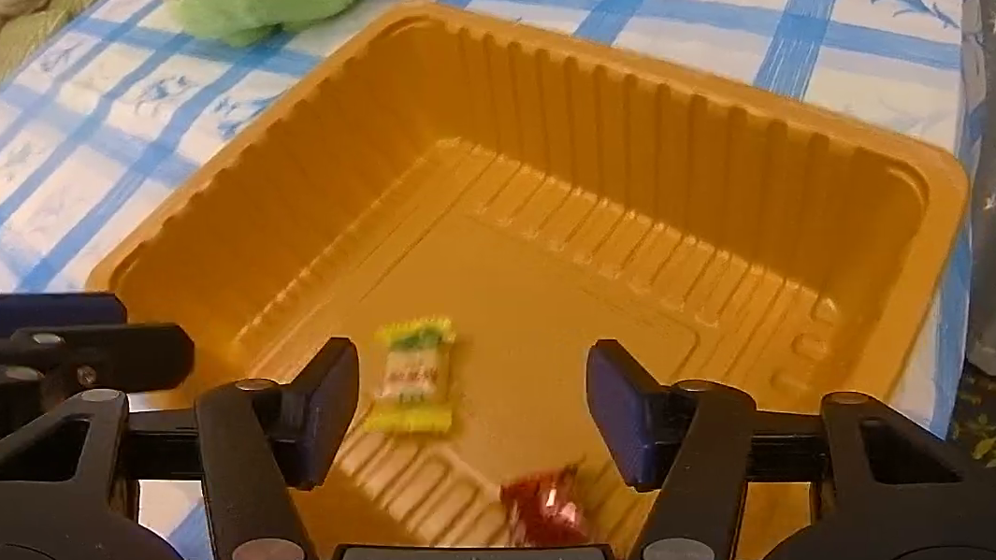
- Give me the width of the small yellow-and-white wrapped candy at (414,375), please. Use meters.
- About 0.026 m
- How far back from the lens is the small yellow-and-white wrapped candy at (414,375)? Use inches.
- About 10.0 in
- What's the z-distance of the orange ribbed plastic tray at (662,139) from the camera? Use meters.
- About 0.261 m
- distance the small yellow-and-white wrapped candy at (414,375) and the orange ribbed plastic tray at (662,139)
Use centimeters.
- About 12.9 cm
